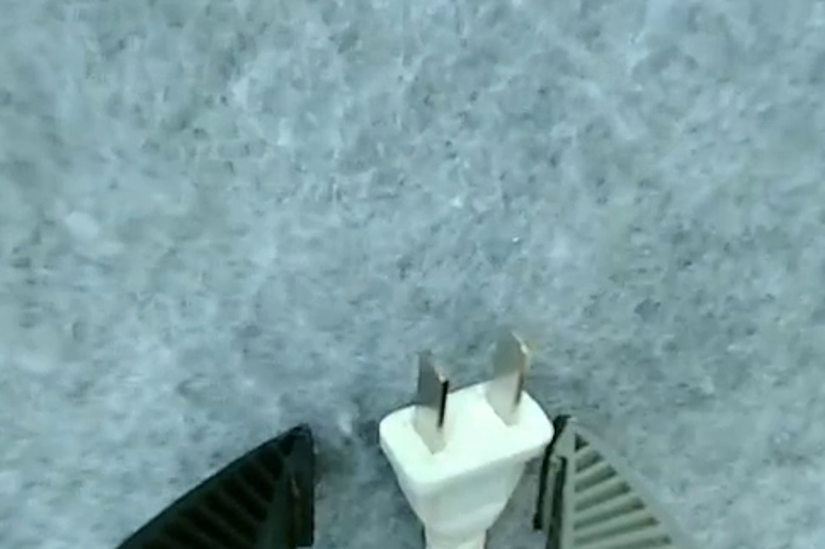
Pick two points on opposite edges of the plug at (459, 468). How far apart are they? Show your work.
True size ≈ 2.4 cm
Edges: (401, 488), (552, 439)
Size in pixels = √((552 - 401)² + (488 - 439)²) = 159 px
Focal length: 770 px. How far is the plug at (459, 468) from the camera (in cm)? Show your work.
Distance from the camera = focal length · true size / size in pixels = 770 · 2.4 / 159 = 11.6 cm
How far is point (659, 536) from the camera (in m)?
0.098
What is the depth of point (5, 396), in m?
0.102
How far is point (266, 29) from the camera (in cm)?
8.5
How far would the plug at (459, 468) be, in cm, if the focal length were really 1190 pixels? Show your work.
Distance from the camera = focal length · true size / size in pixels = 1190 · 2.4 / 159 = 18.0 cm
